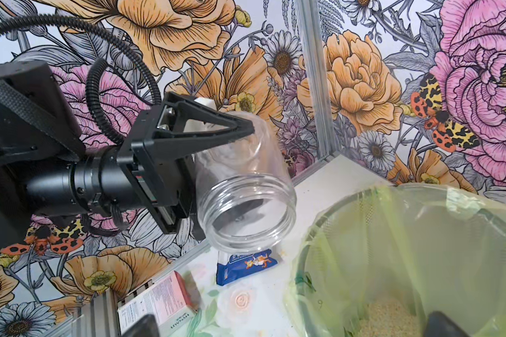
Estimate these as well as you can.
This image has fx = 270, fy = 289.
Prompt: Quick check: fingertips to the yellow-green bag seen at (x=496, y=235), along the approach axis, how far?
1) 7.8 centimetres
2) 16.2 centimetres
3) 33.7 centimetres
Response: 2) 16.2 centimetres

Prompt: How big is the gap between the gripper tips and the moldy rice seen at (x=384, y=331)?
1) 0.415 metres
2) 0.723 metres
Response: 1) 0.415 metres

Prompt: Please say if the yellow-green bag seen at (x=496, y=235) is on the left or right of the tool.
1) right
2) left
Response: 1) right

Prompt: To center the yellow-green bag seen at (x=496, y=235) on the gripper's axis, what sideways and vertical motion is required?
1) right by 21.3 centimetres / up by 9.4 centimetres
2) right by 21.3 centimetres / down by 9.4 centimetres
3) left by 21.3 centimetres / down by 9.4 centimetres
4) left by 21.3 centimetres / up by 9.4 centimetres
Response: 2) right by 21.3 centimetres / down by 9.4 centimetres

